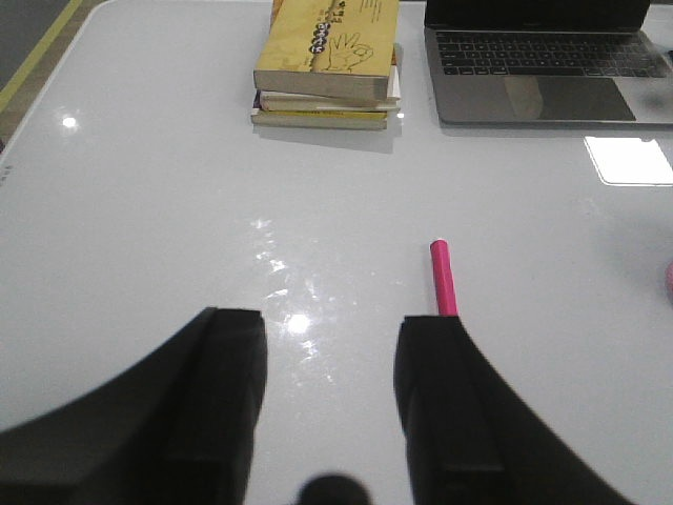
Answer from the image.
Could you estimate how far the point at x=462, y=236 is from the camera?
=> 19.1 inches.
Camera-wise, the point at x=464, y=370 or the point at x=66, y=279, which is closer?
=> The point at x=464, y=370.
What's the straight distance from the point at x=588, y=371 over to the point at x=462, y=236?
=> 6.1 inches.
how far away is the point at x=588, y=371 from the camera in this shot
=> 15.7 inches.
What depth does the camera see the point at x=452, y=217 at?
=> 19.7 inches.
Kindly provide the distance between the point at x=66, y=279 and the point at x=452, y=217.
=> 13.9 inches.
